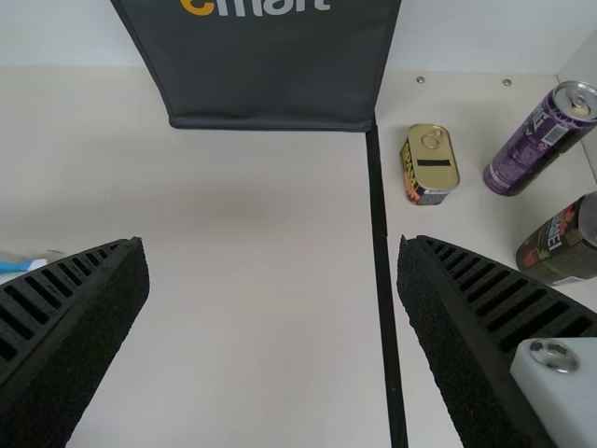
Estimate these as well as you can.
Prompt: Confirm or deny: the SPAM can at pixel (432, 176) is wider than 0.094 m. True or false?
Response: false

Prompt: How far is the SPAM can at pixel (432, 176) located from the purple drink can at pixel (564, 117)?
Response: 0.145 m

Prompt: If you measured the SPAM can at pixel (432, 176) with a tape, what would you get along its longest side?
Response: 0.108 m

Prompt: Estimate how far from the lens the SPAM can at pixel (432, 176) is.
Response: 0.455 m

